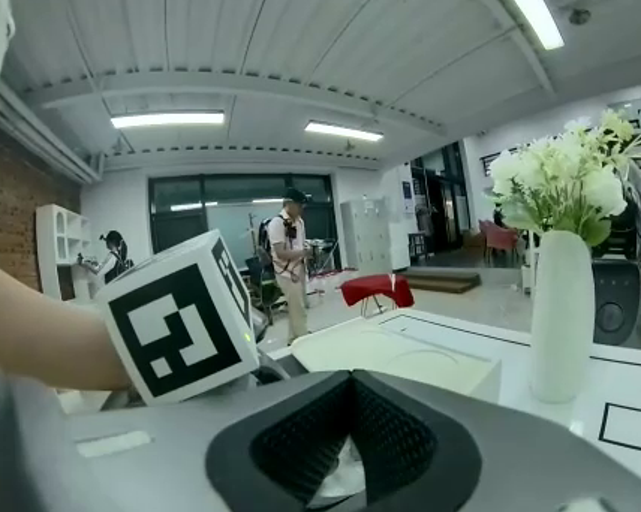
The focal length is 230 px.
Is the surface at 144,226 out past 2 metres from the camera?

Yep.

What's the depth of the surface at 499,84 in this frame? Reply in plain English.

From where the picture was taken, the surface at 499,84 is about 186.6 centimetres away.

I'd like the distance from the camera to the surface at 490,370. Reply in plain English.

The depth of the surface at 490,370 is 16.3 centimetres.

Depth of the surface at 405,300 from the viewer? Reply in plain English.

The distance from the camera to the surface at 405,300 is 157.0 centimetres.

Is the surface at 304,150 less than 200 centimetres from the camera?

Nope.

